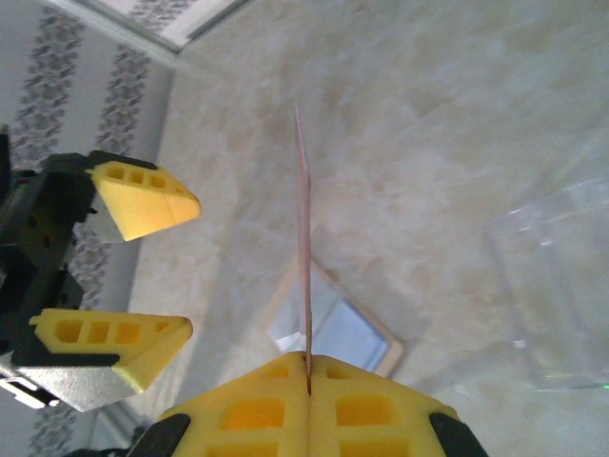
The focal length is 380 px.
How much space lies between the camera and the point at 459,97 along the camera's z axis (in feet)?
1.045

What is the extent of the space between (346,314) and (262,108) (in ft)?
1.066

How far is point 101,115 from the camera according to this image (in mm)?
771

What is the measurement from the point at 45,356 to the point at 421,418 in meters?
0.153

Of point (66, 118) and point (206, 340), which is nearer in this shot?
point (206, 340)

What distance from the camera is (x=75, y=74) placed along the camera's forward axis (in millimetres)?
736

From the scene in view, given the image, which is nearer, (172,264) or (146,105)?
(172,264)

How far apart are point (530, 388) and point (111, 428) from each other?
0.738m

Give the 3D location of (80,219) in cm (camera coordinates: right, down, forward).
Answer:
(-14.2, -0.8, 23.5)

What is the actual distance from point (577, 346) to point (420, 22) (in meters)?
0.311

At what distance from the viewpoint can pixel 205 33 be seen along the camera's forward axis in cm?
73.9

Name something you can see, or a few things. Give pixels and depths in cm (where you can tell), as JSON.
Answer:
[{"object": "holder", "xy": [350, 328], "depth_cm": 35.2}, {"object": "red credit card", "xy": [303, 228]}]

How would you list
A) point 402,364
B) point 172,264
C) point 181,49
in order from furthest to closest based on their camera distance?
point 181,49 → point 172,264 → point 402,364

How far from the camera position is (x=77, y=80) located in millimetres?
738

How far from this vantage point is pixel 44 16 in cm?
69.8

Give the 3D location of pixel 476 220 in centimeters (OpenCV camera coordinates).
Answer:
(13.4, -0.9, 29.0)

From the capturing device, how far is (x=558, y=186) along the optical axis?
0.255m

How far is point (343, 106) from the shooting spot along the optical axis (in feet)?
1.366
